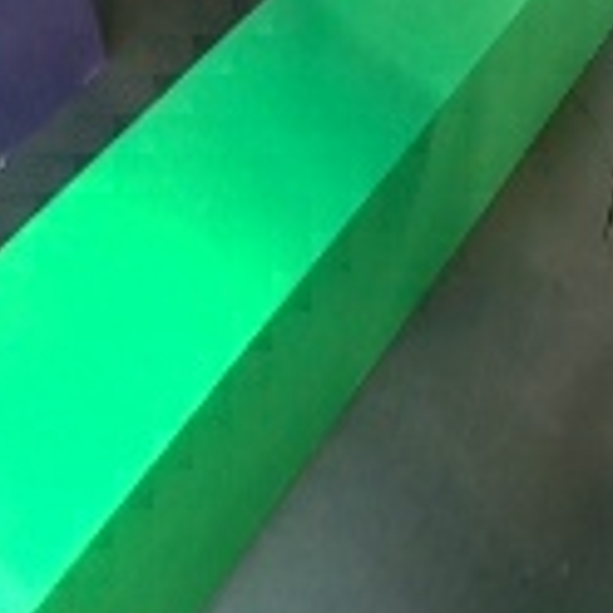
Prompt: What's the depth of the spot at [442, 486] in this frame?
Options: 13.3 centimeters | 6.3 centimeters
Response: 13.3 centimeters

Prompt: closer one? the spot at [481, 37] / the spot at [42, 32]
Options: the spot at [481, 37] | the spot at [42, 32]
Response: the spot at [481, 37]

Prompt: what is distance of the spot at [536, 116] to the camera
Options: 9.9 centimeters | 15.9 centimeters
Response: 15.9 centimeters

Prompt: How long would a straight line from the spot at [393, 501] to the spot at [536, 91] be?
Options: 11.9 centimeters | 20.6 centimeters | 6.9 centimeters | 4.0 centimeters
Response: 6.9 centimeters

